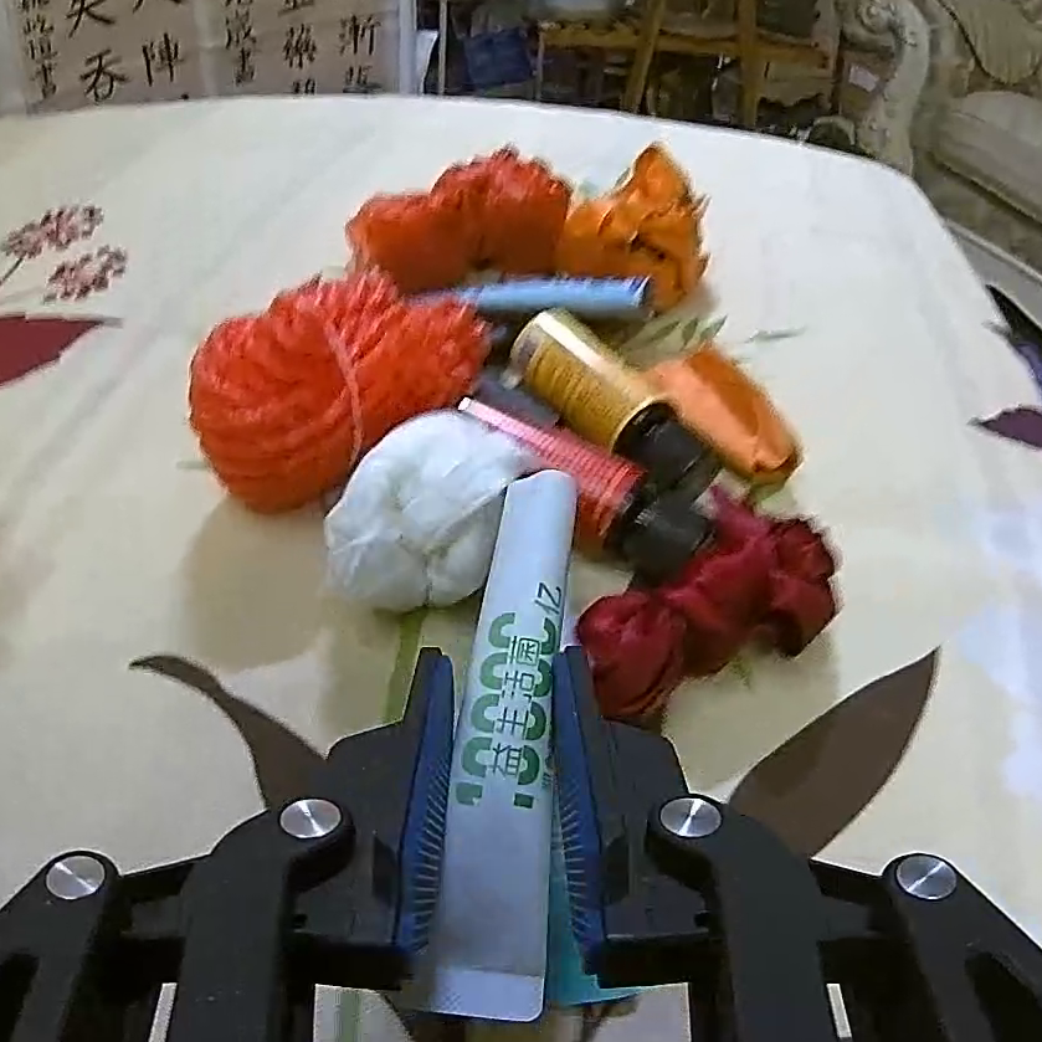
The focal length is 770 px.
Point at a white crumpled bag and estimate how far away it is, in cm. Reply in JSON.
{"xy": [414, 528], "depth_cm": 15.9}
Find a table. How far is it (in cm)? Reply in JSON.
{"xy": [999, 625], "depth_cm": 17.5}
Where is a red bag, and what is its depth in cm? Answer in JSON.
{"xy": [699, 601], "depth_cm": 15.4}
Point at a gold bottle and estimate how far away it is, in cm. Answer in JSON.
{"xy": [589, 376], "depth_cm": 20.9}
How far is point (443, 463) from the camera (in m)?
0.16
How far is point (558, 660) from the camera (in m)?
0.12
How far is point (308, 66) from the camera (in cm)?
104.5
